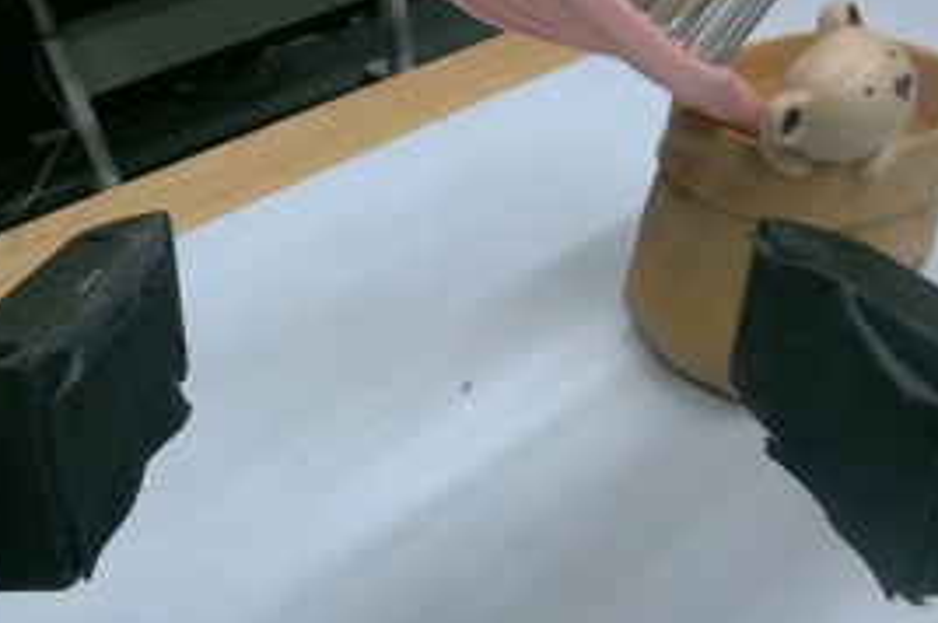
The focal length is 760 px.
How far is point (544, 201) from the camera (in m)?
0.309
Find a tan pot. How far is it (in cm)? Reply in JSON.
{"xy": [719, 183], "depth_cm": 18.4}
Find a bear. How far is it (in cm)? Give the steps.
Location: (834, 113)
Endpoints: (789, 70), (898, 140)
Size in the image = √((898 - 789)² + (140 - 70)²) = 130 px
Actual size ≈ 2.8 cm
Distance from the camera = focal length · actual size / size in the image = 760 · 2.8 / 130 = 16.4 cm
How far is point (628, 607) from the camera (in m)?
0.175
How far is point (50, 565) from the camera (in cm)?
7.6
